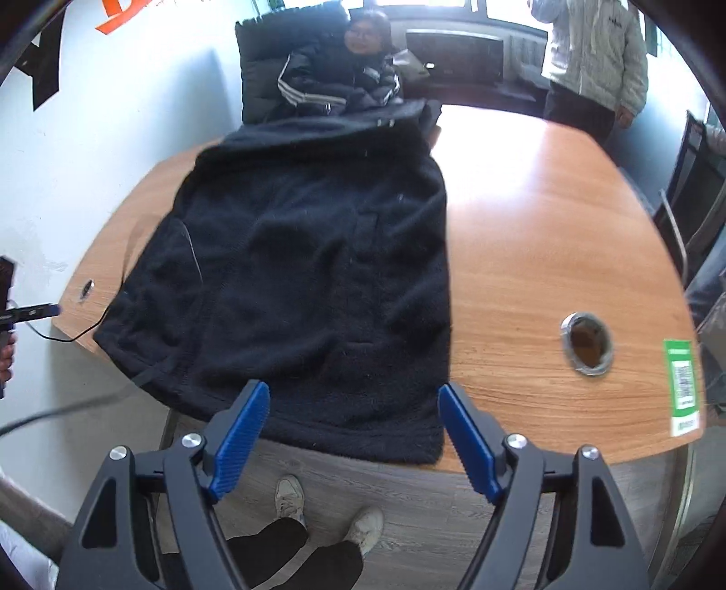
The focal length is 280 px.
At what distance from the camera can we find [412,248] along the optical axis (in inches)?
10.73

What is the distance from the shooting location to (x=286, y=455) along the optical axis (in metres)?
0.837

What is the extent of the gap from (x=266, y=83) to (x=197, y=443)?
1.391 metres

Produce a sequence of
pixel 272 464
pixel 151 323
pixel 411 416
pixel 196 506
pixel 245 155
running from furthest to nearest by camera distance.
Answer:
pixel 272 464, pixel 245 155, pixel 151 323, pixel 411 416, pixel 196 506

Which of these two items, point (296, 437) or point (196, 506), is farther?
point (296, 437)

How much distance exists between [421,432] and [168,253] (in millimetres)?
418

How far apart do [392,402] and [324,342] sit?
7.8 cm

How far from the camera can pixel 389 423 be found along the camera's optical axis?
0.207m

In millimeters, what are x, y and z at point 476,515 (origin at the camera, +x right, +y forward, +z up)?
(376, 620, -642)

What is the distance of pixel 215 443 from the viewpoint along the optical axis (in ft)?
0.228

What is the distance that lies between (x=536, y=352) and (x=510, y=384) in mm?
42

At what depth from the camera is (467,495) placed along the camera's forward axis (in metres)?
0.663

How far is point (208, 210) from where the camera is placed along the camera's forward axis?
38.0 centimetres

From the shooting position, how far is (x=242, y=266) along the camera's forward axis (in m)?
0.303

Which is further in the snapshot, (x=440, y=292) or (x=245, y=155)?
(x=245, y=155)

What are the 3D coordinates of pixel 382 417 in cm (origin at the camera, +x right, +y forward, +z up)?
(2.2, 21.0, -8.8)

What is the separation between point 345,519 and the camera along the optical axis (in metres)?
0.695

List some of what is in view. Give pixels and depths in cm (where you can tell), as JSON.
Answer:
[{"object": "wooden table", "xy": [545, 236], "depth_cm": 27.9}, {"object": "black fleece jacket", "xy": [309, 272], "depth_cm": 28.1}, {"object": "green sticker", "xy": [683, 386]}, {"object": "thin cable", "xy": [70, 340]}, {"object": "seated person", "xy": [345, 77], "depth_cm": 73.9}]
